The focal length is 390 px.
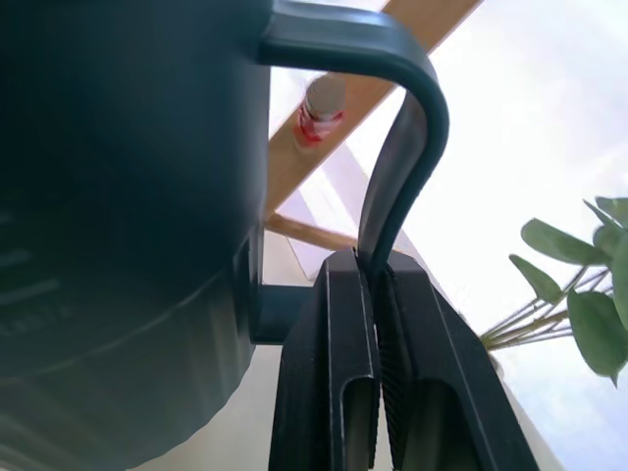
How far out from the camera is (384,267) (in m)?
0.078

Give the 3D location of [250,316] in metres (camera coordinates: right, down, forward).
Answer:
(-0.015, 0.021, 0.101)

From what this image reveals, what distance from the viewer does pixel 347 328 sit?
2.56 inches

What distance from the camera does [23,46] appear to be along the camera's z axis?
47mm

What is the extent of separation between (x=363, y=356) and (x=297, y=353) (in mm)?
11

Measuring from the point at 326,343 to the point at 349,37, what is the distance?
0.048 m

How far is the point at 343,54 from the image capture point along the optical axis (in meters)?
0.057

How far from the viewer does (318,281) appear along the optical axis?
7.8 cm

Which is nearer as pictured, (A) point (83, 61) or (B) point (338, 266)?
(A) point (83, 61)

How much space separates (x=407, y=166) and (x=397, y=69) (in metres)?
0.016

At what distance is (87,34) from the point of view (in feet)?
0.160

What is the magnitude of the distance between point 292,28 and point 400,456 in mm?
72

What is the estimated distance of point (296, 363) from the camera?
63mm

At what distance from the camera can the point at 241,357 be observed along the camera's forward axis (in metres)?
0.108

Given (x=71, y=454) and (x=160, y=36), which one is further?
(x=71, y=454)

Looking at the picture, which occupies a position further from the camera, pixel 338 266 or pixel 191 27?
pixel 338 266

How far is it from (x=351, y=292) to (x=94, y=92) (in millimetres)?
52

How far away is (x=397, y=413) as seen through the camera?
64 millimetres

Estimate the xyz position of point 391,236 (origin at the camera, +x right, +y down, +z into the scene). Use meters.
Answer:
(0.015, 0.000, 0.073)

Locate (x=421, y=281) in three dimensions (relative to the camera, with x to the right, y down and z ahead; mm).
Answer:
(22, 9, 74)

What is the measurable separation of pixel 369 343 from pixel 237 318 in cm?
4.1
